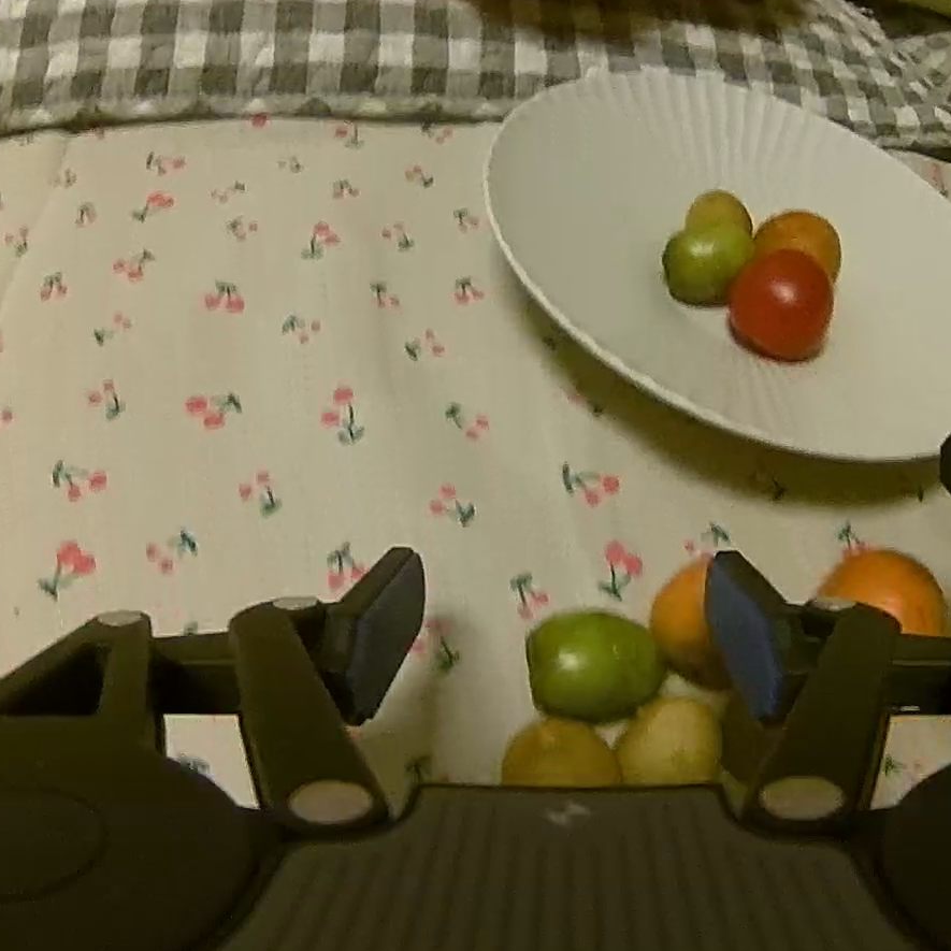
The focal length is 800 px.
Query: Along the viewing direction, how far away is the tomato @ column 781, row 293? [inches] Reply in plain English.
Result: The camera is 10.6in from the tomato @ column 781, row 293.
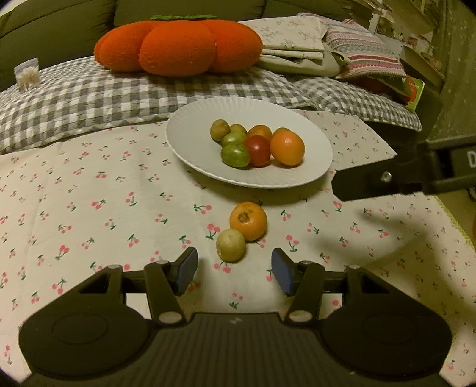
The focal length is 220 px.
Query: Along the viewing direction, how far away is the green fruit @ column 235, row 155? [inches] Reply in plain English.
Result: The camera is 9.4in from the green fruit @ column 235, row 155.
